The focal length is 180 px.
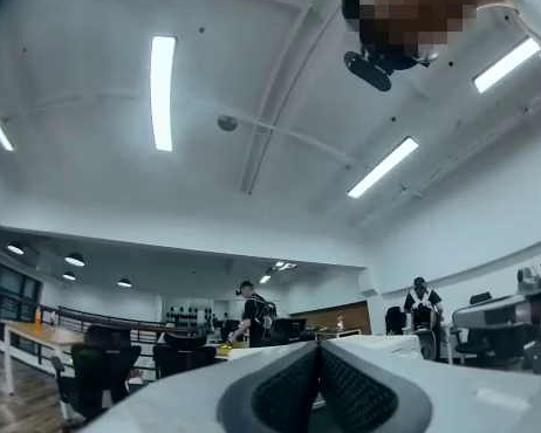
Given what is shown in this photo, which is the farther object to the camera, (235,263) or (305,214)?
(235,263)

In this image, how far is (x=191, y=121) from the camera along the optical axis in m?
2.402

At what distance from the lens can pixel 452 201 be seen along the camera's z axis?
1982mm

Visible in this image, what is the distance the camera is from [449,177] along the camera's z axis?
2115 mm

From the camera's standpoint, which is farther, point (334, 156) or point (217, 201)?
point (217, 201)

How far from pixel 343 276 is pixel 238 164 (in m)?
3.517

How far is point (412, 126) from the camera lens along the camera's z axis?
1927mm

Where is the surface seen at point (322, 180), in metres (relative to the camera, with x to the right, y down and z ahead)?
(0.928, -0.677, 3.158)

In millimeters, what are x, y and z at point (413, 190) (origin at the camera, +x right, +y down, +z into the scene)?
(2341, -553, 2370)

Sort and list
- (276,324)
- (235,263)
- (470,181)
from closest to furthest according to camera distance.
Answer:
1. (276,324)
2. (470,181)
3. (235,263)

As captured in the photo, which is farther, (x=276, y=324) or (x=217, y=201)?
(x=217, y=201)

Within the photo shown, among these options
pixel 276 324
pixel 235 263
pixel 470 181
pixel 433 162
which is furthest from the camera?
pixel 235 263

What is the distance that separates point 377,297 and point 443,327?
5.466 feet

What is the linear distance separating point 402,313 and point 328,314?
2.390m

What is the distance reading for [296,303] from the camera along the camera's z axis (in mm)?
4431

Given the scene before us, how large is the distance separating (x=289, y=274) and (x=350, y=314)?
2007mm

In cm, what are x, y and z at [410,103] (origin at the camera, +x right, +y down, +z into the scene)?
(165.6, -156.9, 169.2)

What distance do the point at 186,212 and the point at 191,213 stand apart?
3.04 inches

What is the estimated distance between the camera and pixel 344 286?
391.9 cm

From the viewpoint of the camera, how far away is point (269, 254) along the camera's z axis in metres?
2.953

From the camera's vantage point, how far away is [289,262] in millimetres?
3101

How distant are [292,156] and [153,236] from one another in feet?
7.979

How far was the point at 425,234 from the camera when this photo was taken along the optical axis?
2329 mm
